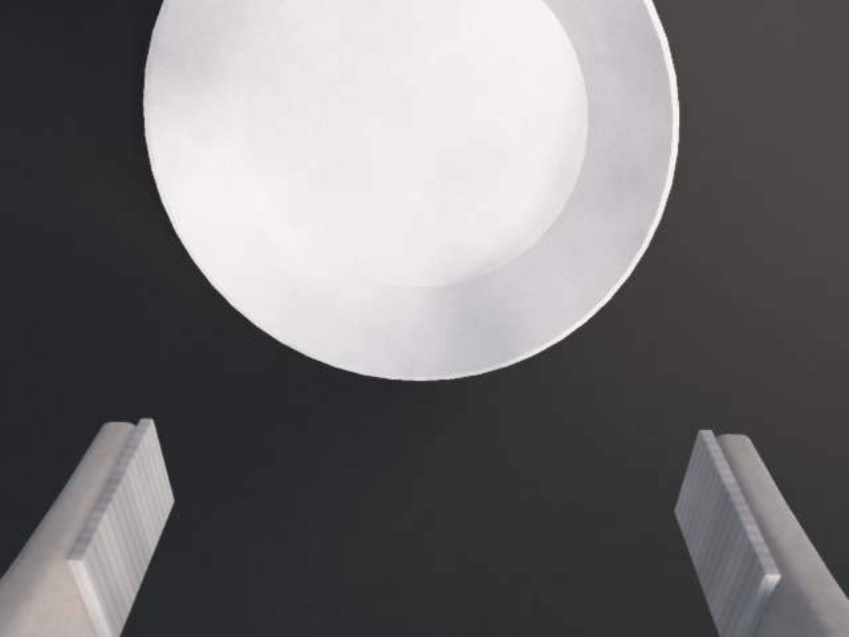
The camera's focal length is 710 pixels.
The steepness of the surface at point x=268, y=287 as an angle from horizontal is 56 deg.
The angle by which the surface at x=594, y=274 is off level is 56 deg.
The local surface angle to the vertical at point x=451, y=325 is 34 deg.
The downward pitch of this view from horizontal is 60 deg.
